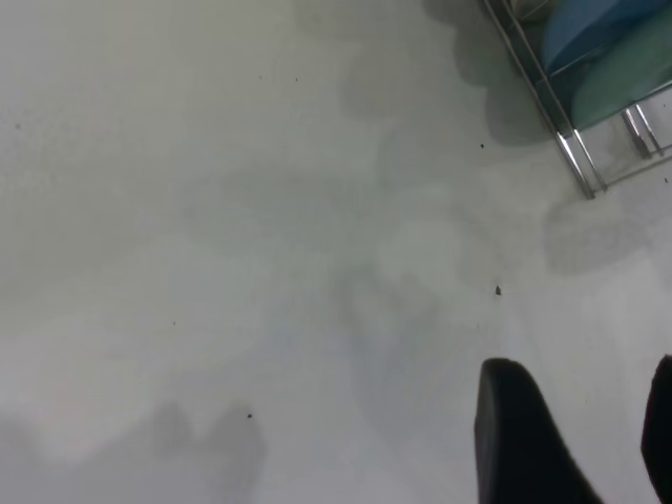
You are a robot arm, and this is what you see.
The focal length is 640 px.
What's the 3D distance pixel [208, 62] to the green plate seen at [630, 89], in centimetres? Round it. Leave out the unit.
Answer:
20
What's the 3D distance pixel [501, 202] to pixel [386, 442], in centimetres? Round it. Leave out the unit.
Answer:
14
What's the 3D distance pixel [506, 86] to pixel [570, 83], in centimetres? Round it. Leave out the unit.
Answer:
3
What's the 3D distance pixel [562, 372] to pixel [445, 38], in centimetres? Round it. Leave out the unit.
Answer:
18
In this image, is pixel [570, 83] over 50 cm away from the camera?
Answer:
No.
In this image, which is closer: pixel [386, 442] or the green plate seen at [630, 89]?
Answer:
pixel [386, 442]
